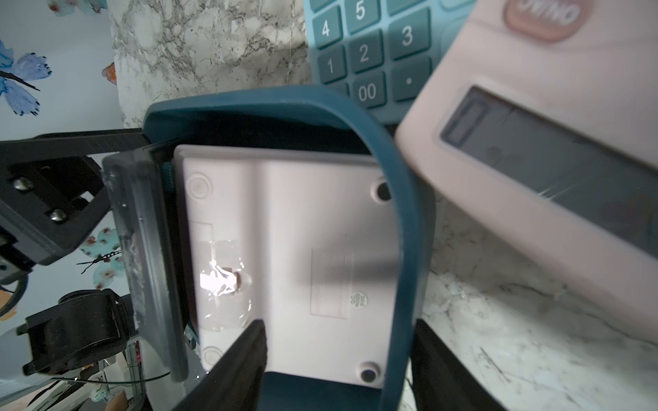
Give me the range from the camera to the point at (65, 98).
18 inches

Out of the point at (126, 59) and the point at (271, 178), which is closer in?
the point at (271, 178)

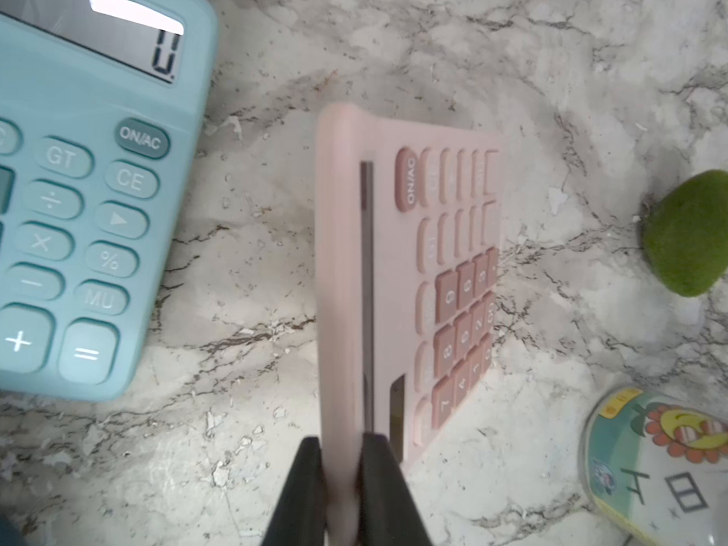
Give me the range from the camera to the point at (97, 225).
5 inches

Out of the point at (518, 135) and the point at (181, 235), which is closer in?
the point at (181, 235)

